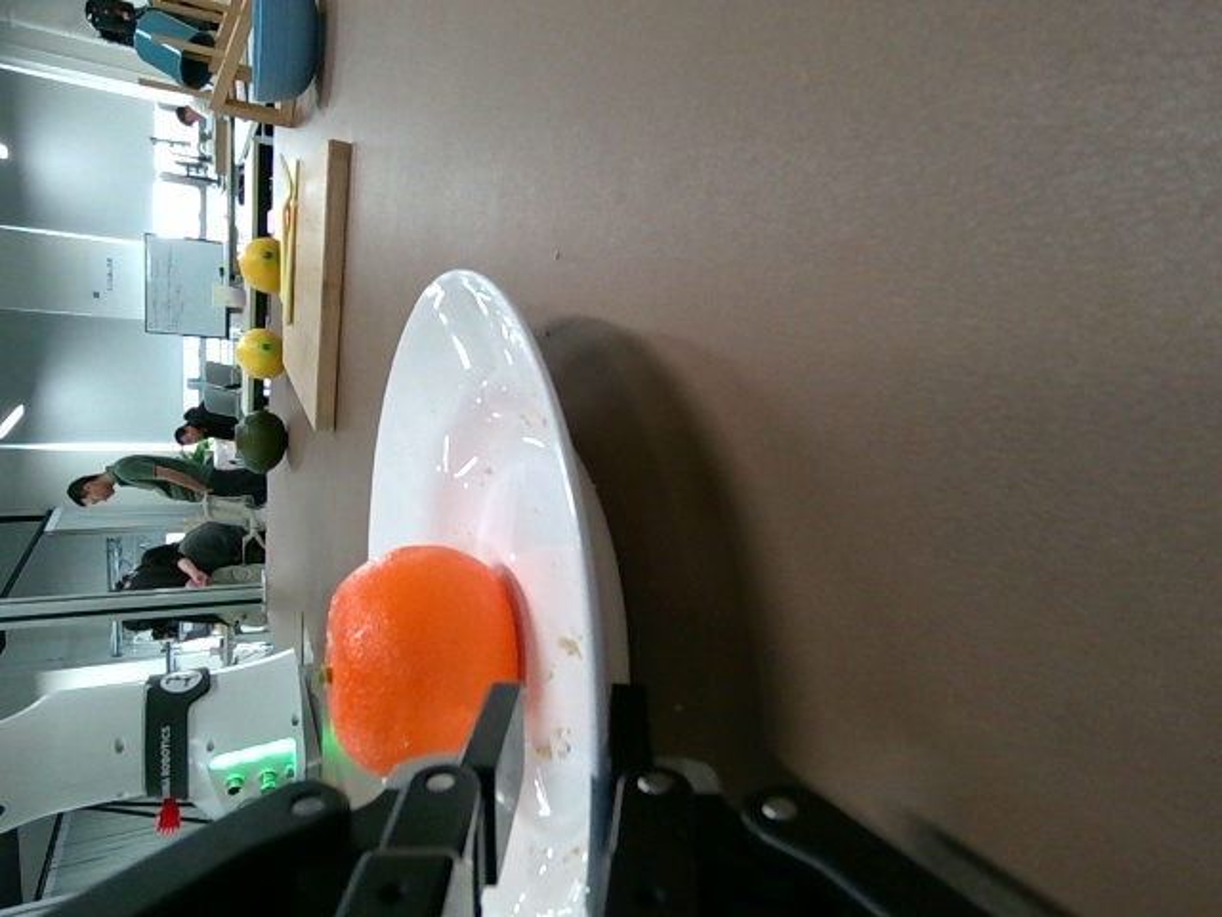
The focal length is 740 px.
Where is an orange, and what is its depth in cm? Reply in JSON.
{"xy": [422, 629], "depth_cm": 21.8}
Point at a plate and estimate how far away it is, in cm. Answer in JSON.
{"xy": [482, 476], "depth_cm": 26.0}
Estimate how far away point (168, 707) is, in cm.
71.2
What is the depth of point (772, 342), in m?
0.150
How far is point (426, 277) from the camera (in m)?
0.379
